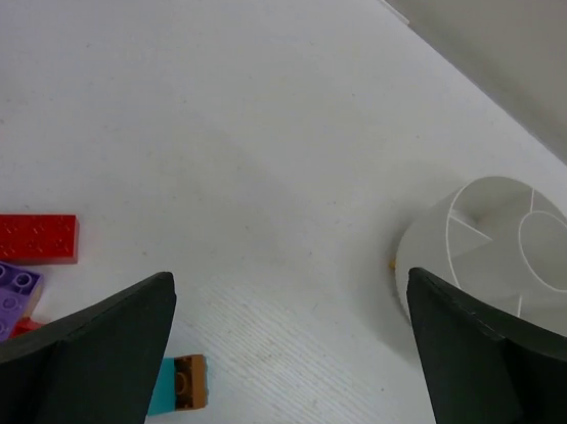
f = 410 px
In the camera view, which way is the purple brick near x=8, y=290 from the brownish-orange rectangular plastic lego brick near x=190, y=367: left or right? Left
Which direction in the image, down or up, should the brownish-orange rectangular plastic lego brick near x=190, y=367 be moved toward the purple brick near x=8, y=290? Up
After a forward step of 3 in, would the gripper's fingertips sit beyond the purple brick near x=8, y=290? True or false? True
